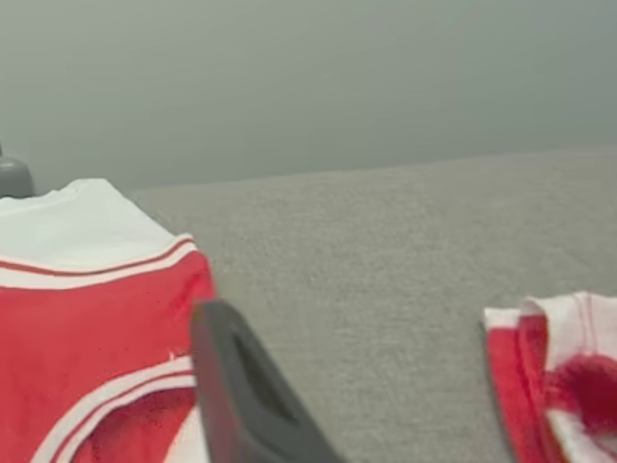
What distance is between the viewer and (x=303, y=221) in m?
0.346

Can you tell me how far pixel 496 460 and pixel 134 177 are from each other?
19.36 inches

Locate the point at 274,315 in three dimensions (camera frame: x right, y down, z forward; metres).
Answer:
(-0.012, 0.031, 0.281)

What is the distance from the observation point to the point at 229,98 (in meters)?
0.637

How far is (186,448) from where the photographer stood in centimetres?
21.6

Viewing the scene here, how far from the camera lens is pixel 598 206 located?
365 mm

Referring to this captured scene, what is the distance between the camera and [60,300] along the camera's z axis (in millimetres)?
269

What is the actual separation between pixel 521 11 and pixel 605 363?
1.562 feet

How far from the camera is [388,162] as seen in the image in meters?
0.694

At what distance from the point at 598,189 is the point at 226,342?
0.309m

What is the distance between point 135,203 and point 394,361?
0.166 meters

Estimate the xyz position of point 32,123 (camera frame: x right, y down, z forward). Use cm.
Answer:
(-23.5, -9.8, 61.8)

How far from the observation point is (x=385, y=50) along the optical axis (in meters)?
0.638

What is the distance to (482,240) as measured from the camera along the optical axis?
0.335m

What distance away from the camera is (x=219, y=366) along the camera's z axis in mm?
95

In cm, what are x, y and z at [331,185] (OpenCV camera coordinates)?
(0.9, -2.3, 38.3)
